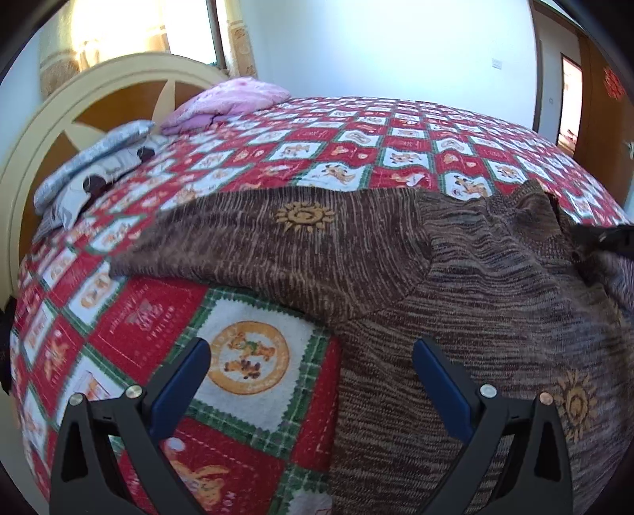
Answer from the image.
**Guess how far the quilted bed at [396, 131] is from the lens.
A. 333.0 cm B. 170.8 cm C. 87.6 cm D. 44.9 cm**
D

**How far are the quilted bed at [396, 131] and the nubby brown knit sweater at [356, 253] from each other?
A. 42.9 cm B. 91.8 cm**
A

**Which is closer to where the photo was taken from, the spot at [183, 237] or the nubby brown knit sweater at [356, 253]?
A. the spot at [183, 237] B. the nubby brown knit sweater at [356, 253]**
B

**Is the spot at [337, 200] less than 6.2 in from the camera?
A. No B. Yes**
A

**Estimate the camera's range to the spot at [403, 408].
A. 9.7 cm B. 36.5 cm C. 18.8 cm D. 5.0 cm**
A

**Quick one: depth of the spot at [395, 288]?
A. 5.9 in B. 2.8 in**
A

